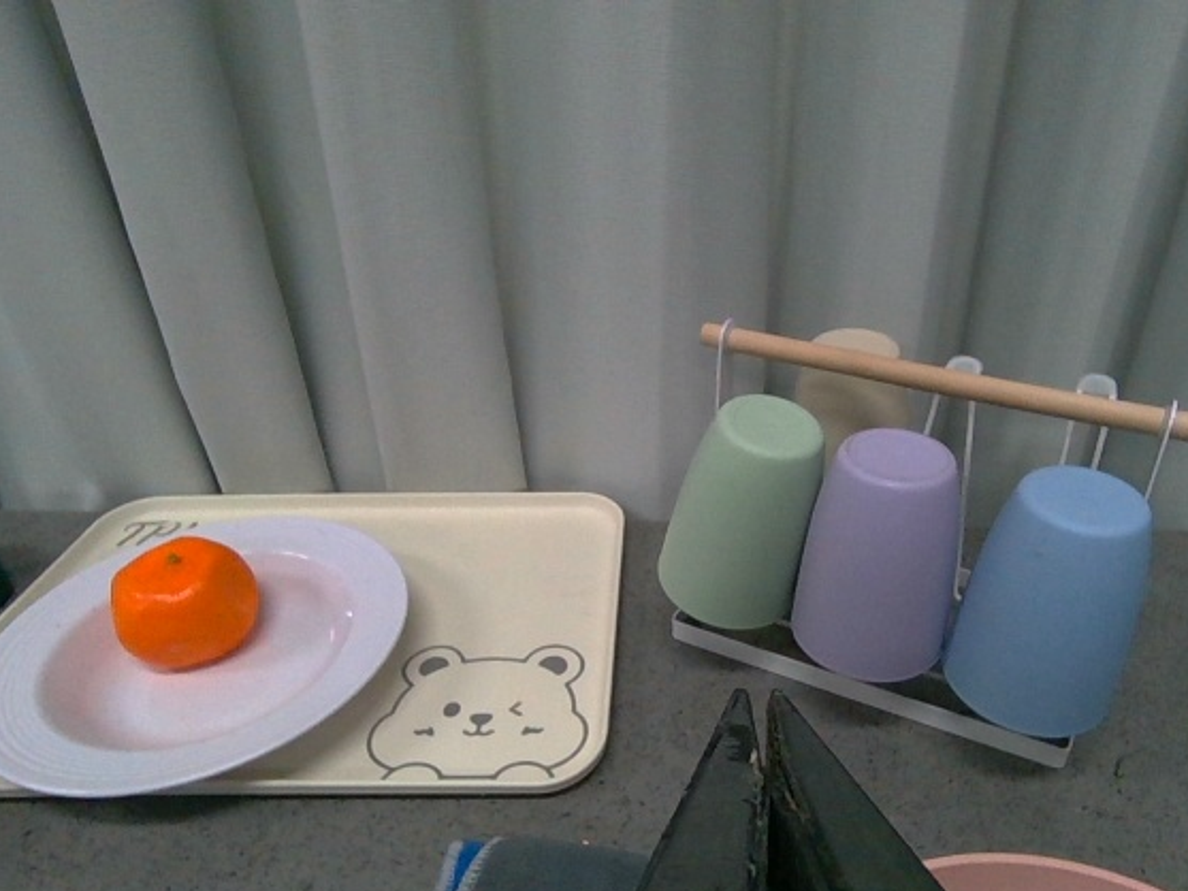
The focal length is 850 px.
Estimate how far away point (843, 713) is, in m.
0.470
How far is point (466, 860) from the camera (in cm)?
36.7
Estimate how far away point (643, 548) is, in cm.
60.7
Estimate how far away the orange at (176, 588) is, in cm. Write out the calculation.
Physical size ≈ 7.0 cm
Edge pixels: (157, 548), (212, 659)
Size in the image = √((212 − 157)² + (659 − 548)²) = 124 px
Depth = focal length × physical size ÷ size in the image = 850 × 7.0 ÷ 124 = 48.0 cm
